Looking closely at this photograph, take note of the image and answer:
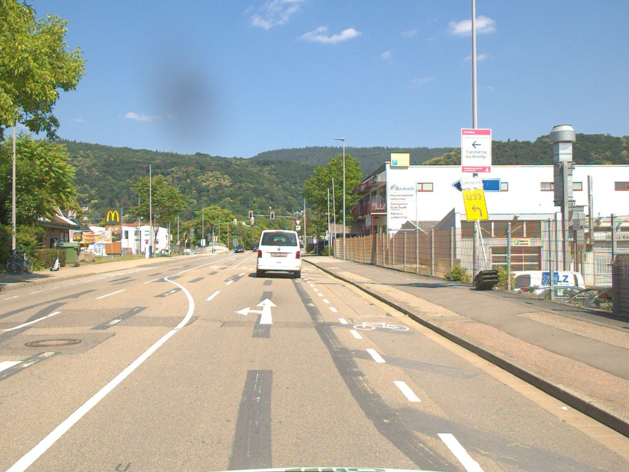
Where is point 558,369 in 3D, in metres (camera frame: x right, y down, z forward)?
(2.92, 1.53, 7.68)

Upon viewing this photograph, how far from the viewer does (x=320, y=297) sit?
19060 millimetres

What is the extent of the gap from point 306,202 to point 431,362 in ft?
212

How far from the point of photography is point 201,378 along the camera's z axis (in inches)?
290

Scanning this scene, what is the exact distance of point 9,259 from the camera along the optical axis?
28.7 metres

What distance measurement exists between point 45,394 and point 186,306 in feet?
30.1

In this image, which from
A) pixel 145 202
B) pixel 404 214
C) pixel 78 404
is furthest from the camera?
pixel 145 202

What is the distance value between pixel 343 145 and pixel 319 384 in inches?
1732

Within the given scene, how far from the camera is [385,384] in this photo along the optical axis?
7.30 m

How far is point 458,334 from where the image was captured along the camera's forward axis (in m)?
10.8

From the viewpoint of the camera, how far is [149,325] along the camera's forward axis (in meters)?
12.2

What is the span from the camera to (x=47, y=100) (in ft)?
66.7

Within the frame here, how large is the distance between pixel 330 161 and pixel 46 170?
141ft

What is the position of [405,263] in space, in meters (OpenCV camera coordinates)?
(4.08, 1.19, 28.74)

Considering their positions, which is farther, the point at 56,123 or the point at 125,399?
the point at 56,123

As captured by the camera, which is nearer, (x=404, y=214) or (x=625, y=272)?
(x=625, y=272)

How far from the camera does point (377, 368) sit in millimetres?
8167

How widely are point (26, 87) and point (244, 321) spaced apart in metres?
12.2

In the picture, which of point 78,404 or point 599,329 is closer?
point 78,404

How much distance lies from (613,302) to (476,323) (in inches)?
92.9

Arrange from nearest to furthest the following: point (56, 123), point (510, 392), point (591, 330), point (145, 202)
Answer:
point (510, 392)
point (591, 330)
point (56, 123)
point (145, 202)

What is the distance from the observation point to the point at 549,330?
38.0 feet

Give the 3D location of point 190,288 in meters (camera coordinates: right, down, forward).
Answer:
(-4.28, 1.75, 21.90)
